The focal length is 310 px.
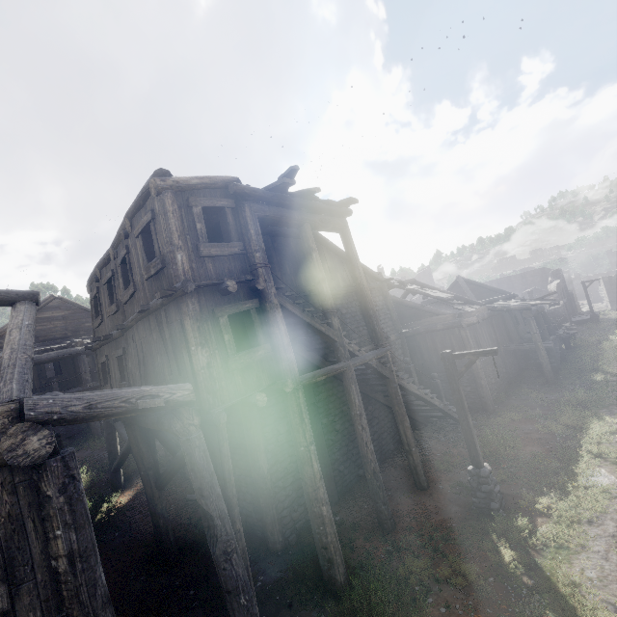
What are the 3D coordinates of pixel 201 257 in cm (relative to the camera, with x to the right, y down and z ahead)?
(-261, -123, 748)

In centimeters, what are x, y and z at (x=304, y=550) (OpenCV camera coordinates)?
(-12, 645, 820)

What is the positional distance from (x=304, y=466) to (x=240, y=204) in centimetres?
710

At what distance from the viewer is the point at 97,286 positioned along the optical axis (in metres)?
12.3

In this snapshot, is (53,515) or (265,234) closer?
(53,515)

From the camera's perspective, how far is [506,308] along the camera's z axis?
1995 cm

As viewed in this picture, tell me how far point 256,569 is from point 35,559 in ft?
20.1

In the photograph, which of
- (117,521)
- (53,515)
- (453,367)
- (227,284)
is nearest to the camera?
(53,515)

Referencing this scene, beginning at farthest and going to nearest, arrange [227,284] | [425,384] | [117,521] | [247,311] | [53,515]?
[425,384], [117,521], [247,311], [227,284], [53,515]

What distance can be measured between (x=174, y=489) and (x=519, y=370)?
2228 centimetres

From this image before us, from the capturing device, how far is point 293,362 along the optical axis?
8.24 m

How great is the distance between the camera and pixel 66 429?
18.5 m

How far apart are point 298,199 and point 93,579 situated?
377 inches

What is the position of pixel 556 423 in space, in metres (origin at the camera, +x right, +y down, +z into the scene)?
(10.93, 5.07, 13.58)

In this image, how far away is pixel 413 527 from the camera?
29.6 ft

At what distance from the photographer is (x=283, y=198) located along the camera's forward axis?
9.47 meters

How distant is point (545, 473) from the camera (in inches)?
408

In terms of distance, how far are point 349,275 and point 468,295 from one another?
18.0 m

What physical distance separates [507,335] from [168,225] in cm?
2322

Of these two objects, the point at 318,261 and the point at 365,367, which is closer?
the point at 318,261

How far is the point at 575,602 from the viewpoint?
5.72m

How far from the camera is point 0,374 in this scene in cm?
522

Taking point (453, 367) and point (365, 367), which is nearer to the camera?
point (453, 367)
